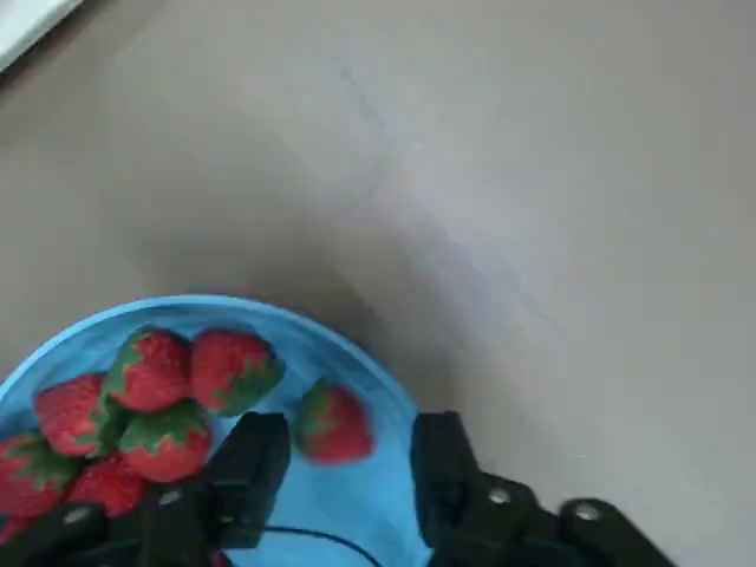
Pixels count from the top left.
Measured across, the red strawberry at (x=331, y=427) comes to 34 millimetres.
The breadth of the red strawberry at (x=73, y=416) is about 28 millimetres.
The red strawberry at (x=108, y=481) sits 176 millimetres from the camera.
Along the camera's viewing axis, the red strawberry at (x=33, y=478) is 170 millimetres out.
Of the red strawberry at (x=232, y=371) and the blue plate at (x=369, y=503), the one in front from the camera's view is the red strawberry.
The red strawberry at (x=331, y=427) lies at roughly 181 millimetres from the camera.
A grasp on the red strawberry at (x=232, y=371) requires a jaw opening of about 32 millimetres.
